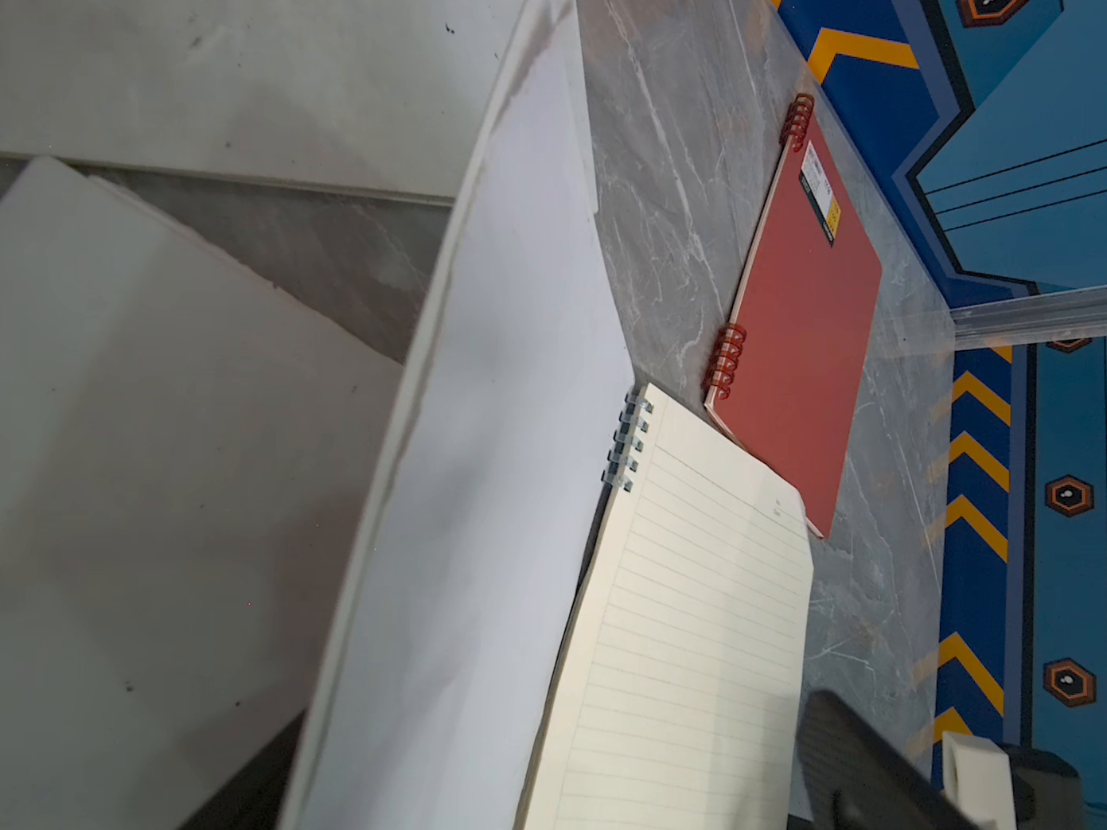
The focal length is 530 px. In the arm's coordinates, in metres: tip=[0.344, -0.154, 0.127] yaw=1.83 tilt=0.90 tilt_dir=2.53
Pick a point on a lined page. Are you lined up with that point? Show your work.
Lined page: at (657, 799)
Spot straight below the gripper: (349, 600)
Error right in the image ≈ 0.152 m
Error up in the image ≈ -0.118 m
Image right, in the arm's axes = (cos(yaw), sin(yaw)) = (cos(1.83), sin(1.83)) = (-0.256, 0.967)
Image up, in the arm's axes = (-sin(yaw), cos(yaw)) = (-0.967, -0.256)
Move = error right × image right + error up × image up = 0.152 × (-0.256, 0.967) + (-0.118) × (-0.967, -0.256) = (0.075, 0.177) m
New position = tip + move = (0.344, -0.154) + (0.075, 0.177) = (0.419, 0.023) m
Distance to move = √(0.075² + 0.177²) = 0.192 m
Lined up (within 0.02 m)? 0.192 ≥ 0.02, so no
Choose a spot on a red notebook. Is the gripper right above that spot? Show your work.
Red notebook: at (785, 372)
Spot straight below the gripper: (349, 600)
Error right in the image ≈ 0.294 m
Error up in the image ≈ 0.098 m
Image right, in the arm's axes = (cos(yaw), sin(yaw)) = (cos(1.83), sin(1.83)) = (-0.256, 0.967)
Image up, in the arm's axes = (-sin(yaw), cos(yaw)) = (-0.967, -0.256)
Move = error right × image right + error up × image up = 0.294 × (-0.256, 0.967) + 0.098 × (-0.967, -0.256) = (-0.170, 0.259) m
New position = tip + move = (0.344, -0.154) + (-0.170, 0.259) = (0.174, 0.105) m
Distance to move = √((-0.170)² + 0.259²) = 0.310 m
Lined up (within 0.02 m)? 0.310 ≥ 0.02, so no
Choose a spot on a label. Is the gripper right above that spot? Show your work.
Label: at (812, 176)
Spot straight below the gripper: (349, 600)
Error right in the image ≈ 0.339 m
Error up in the image ≈ 0.245 m
Image right, in the arm's axes = (cos(yaw), sin(yaw)) = (cos(1.83), sin(1.83)) = (-0.256, 0.967)
Image up, in the arm's axes = (-sin(yaw), cos(yaw)) = (-0.967, -0.256)
Move = error right × image right + error up × image up = 0.339 × (-0.256, 0.967) + 0.245 × (-0.967, -0.256) = (-0.324, 0.265) m
New position = tip + move = (0.344, -0.154) + (-0.324, 0.265) = (0.020, 0.111) m
Distance to move = √((-0.324)² + 0.265²) = 0.419 m
Lined up (within 0.02 m)? 0.419 ≥ 0.02, so no
